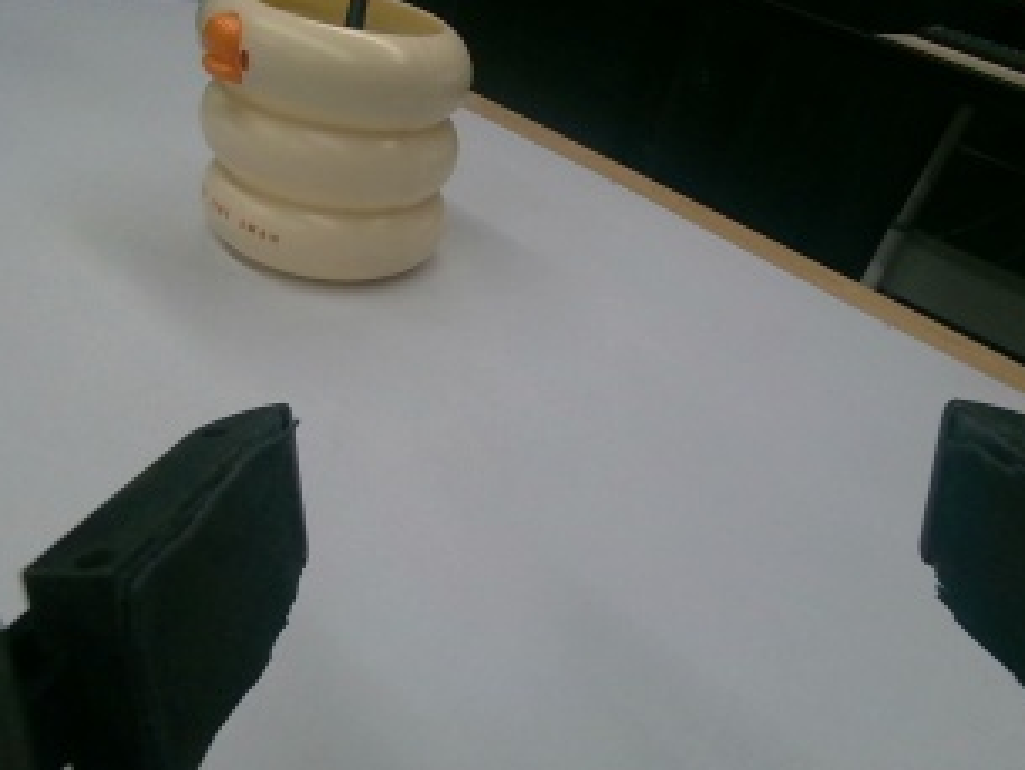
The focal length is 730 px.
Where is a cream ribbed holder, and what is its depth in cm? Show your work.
Location: (331, 102)
Edges: (206, 134), (455, 134)
Apparent size = 455 - 206 = 249 px
Physical size: about 9.5 cm
Distance = focal length * physical size / apparent size = 730 * 9.5 / 249 = 27.9 cm
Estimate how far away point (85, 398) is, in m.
0.220
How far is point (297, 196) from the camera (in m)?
0.278
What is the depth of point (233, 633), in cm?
7.2
